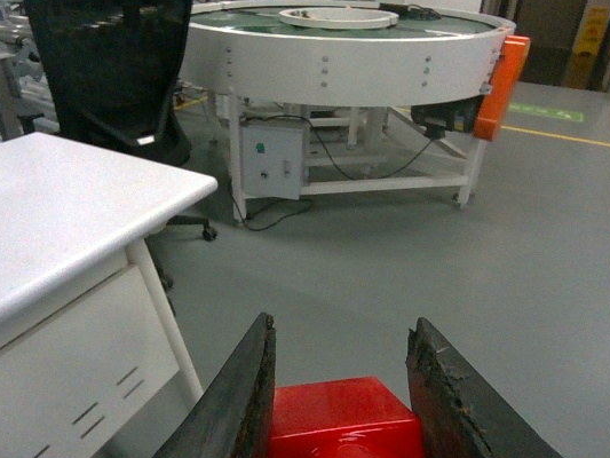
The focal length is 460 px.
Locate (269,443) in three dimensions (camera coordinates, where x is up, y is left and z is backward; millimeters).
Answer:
(-40, 7, -84)

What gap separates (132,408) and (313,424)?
870mm

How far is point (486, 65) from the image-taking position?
1856 mm

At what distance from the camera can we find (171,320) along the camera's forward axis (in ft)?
2.941

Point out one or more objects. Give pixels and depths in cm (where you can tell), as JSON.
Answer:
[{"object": "red block", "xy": [346, 443], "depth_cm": 8.2}, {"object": "white table", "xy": [24, 211]}]

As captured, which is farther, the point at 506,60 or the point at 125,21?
the point at 506,60

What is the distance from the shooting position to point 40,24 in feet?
3.824

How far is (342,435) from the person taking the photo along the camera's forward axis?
8.5cm

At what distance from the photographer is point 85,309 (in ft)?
2.420

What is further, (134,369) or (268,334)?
(134,369)

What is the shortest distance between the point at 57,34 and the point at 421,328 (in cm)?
140.5

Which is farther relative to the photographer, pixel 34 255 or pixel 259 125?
pixel 259 125

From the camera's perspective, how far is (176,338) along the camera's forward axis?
3.010 ft

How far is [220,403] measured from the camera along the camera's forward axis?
0.071 m

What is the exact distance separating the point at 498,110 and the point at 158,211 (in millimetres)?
1658

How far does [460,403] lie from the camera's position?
73 millimetres

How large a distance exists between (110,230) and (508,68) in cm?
180.1

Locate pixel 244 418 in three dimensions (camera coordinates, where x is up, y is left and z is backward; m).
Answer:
(-0.029, 0.009, -0.069)
